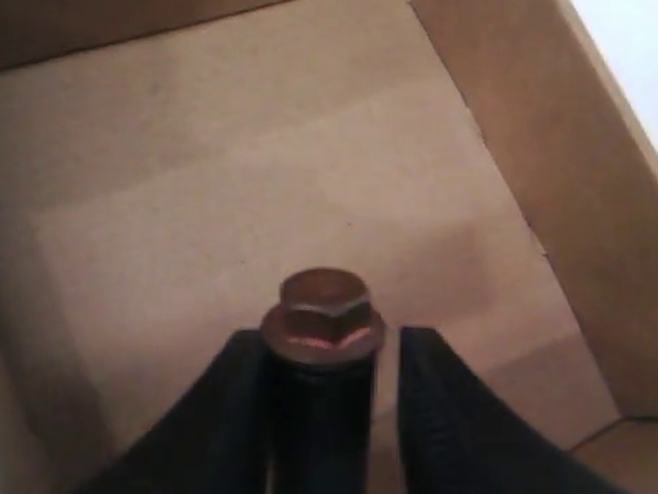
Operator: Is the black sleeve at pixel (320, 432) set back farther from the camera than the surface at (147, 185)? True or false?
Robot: False
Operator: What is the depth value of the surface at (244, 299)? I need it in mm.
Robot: Roughly 188 millimeters.
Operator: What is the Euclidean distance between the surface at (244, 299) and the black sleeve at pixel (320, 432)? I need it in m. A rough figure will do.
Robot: Close to 0.09 meters.
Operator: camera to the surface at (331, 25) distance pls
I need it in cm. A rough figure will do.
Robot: Roughly 21 centimeters from the viewpoint.
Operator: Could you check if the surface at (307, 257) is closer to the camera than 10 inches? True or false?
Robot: True
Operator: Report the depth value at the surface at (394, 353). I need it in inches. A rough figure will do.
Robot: 8 inches, roughly.
